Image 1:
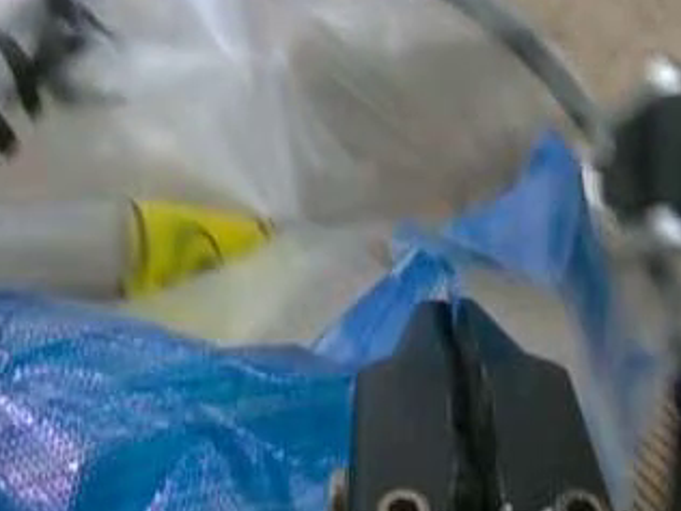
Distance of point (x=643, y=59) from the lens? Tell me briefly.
About 82.9 cm from the camera.
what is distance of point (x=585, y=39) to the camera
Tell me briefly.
Around 84.8 cm.
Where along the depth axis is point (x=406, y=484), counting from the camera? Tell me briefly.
Maybe 9.6 cm.
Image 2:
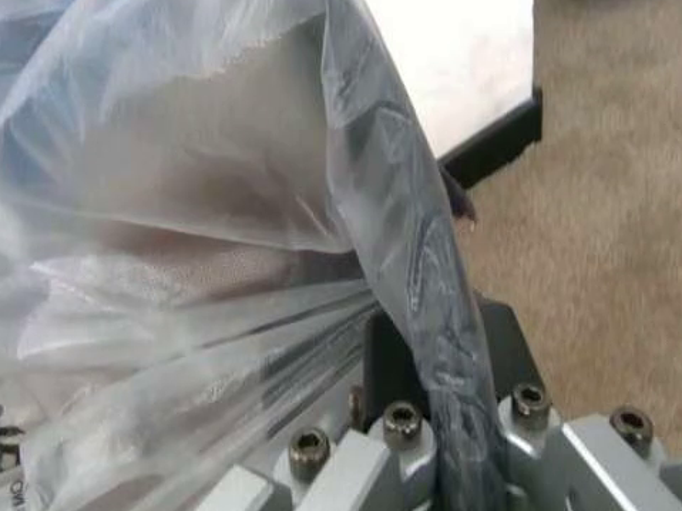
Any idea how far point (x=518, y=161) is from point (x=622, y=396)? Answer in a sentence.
That's roughly 25.5 cm.
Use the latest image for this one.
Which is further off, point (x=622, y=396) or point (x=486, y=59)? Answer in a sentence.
The farther one is point (x=486, y=59).
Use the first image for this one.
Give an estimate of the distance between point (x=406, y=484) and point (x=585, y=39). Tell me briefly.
Somewhere around 83.5 cm.
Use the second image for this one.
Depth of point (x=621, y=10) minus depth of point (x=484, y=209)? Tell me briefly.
11.1 cm more distance.
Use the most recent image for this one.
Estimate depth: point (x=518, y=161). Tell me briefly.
Maybe 56.5 cm.
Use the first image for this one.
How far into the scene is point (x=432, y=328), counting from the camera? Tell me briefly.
Roughly 12.8 cm from the viewpoint.
